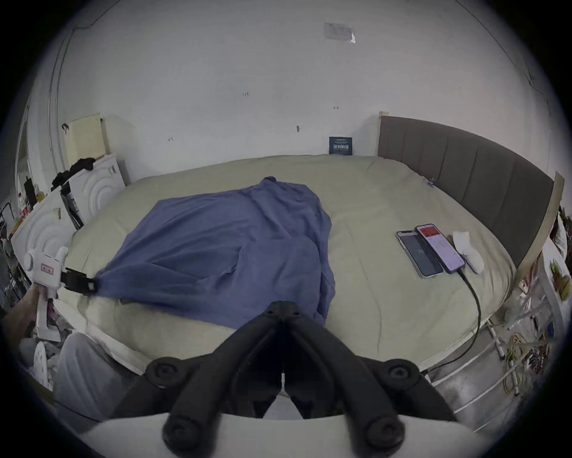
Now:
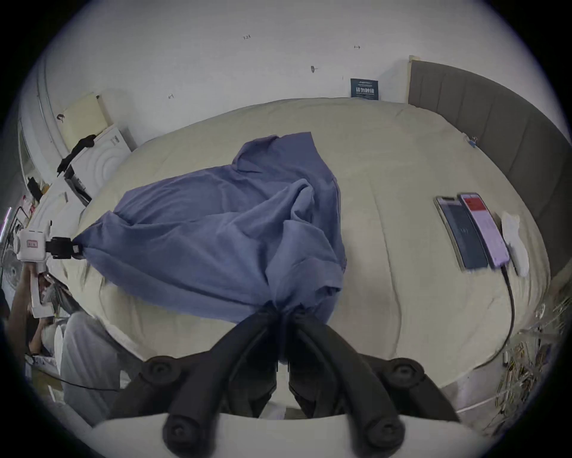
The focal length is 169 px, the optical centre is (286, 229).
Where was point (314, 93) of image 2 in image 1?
[298, 150]
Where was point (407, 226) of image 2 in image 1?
[375, 254]
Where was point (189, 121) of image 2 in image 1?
[185, 166]
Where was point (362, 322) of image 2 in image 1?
[353, 315]
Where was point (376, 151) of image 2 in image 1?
[351, 204]
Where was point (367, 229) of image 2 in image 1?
[348, 258]
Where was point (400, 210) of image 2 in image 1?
[370, 244]
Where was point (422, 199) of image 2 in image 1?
[386, 235]
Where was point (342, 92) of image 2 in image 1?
[322, 149]
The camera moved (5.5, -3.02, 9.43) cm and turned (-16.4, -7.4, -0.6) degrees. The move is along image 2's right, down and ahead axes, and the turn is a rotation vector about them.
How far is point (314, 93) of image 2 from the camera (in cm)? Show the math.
In image 1: (298, 150)
Lens distortion: too large to triangulate
Depth ≈ 78.9 cm
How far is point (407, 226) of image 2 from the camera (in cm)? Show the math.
In image 1: (375, 254)
Lens distortion: too large to triangulate
Depth ≈ 20.2 cm
